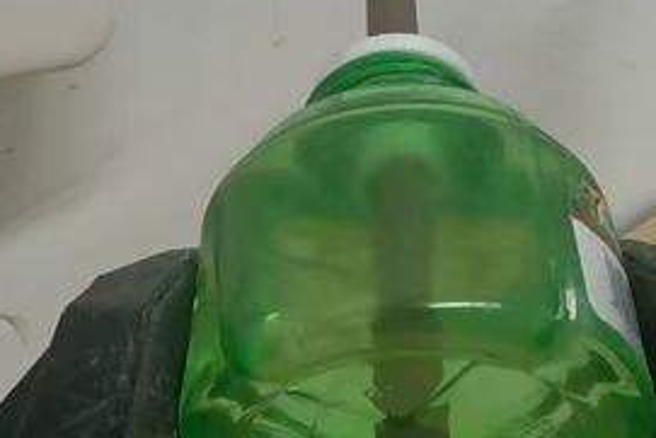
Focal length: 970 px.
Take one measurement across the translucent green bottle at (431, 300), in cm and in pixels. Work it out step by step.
Physical span ≈ 3.9 cm
Opposite edges: (195, 279), (636, 319)
Apparent span = √((636 − 195)² + (319 − 279)²) = 443 px
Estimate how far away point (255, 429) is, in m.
0.083
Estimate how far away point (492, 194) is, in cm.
8.6
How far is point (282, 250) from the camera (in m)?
0.084
